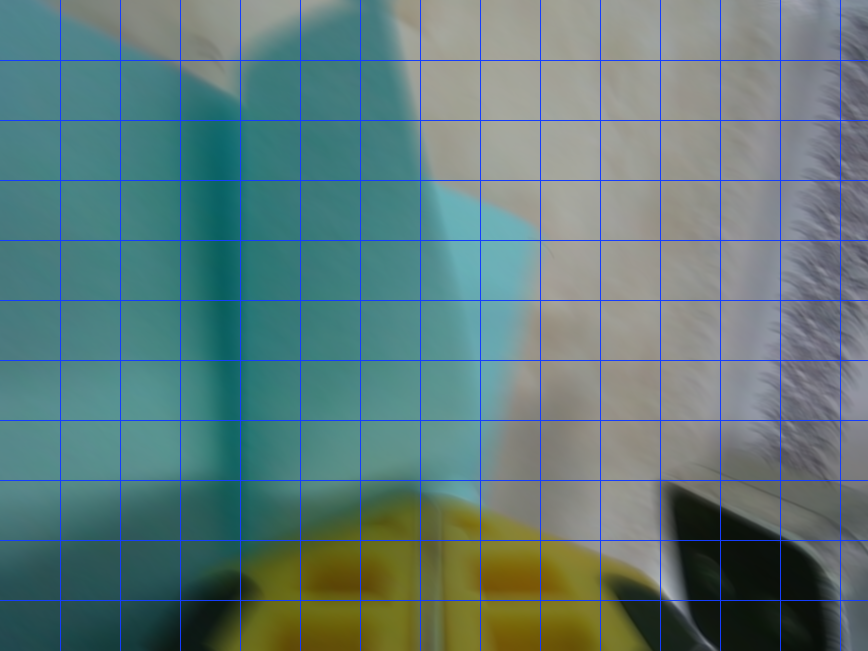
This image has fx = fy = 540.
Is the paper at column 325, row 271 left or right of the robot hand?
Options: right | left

left

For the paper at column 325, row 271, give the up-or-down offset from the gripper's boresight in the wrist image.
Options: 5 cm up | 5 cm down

5 cm up

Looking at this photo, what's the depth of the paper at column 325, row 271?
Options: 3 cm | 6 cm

6 cm

